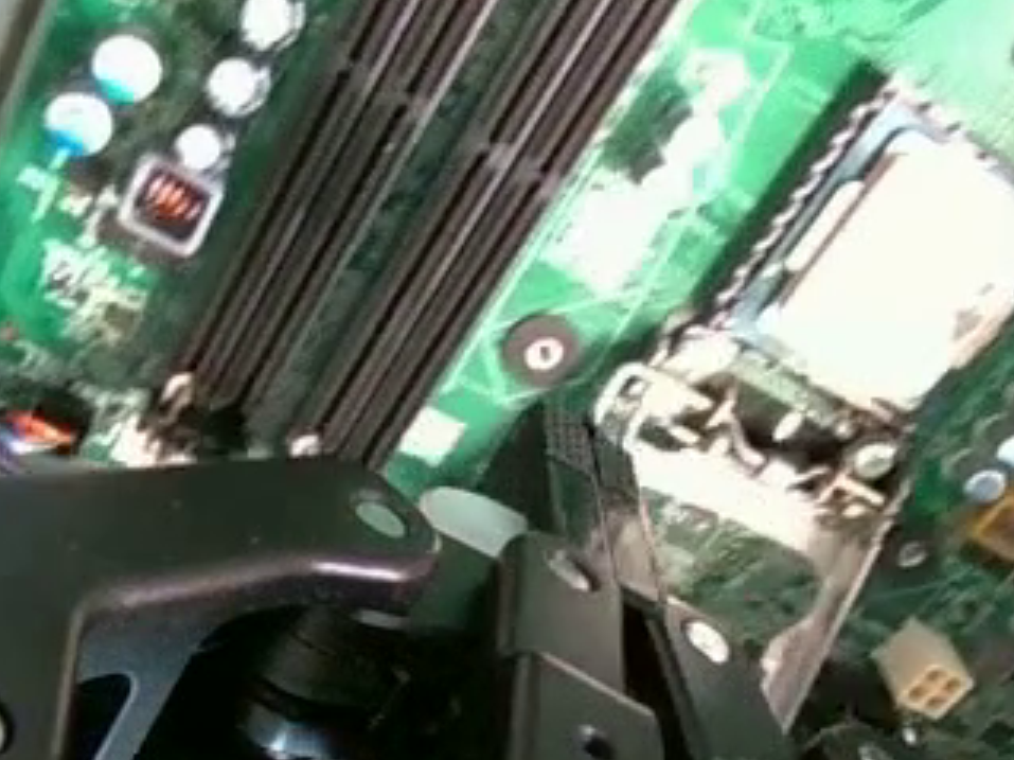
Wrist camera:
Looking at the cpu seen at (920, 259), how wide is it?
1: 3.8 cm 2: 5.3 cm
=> 1
